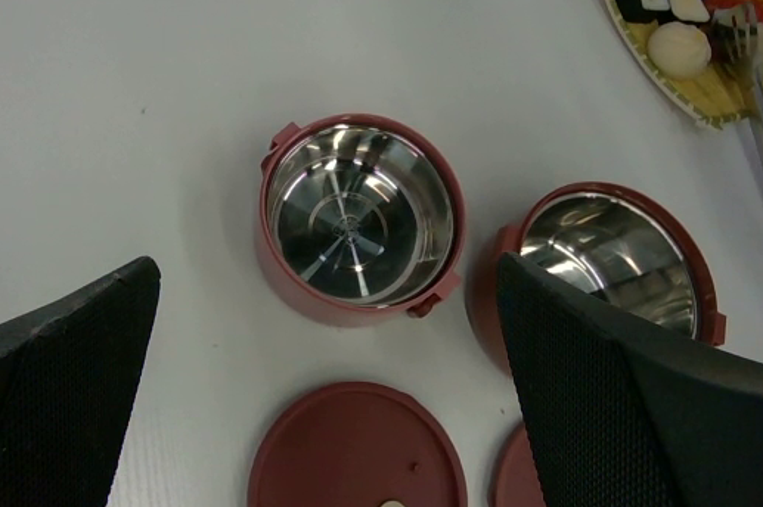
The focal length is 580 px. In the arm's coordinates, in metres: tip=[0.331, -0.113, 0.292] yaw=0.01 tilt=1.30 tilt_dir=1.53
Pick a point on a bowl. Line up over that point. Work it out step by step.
Bowl: pixel (359, 230)
Where the gripper would land: (260, 381)
Gap right in the image ≈ 0.070 m
Gap up in the image ≈ 0.110 m
Image right, in the arm's axes = (cos(yaw), sin(yaw)) = (cos(0.01), sin(0.01)) = (1.000, 0.010)
Image up, in the arm's axes = (-sin(yaw), cos(yaw)) = (-0.010, 1.000)
Move = gap right × image right + gap up × image up = 0.070 × (1.000, 0.010) + 0.110 × (-0.010, 1.000) = (0.069, 0.111) m
Target = tip + move = (0.331, -0.113) + (0.069, 0.111) = (0.400, -0.002) m
Length of the move = √(0.069² + 0.111²) = 0.131 m
Lined up to begin with (within 0.02 m)? 0.131 ≥ 0.02, so no
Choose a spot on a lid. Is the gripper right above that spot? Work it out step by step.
Lid: pixel (356, 466)
Where the gripper would land: (260, 381)
Gap right in the image ≈ 0.066 m
Gap up in the image ≈ -0.056 m
Image right, in the arm's axes = (cos(yaw), sin(yaw)) = (cos(0.01), sin(0.01)) = (1.000, 0.010)
Image up, in the arm's axes = (-sin(yaw), cos(yaw)) = (-0.010, 1.000)
Move = gap right × image right + gap up × image up = 0.066 × (1.000, 0.010) + (-0.056) × (-0.010, 1.000) = (0.067, -0.055) m
Target = tip + move = (0.331, -0.113) + (0.067, -0.055) = (0.398, -0.168) m
Length of the move = √(0.067² + (-0.055)²) = 0.087 m
Lined up (within 0.02 m)? 0.087 ≥ 0.02, so no
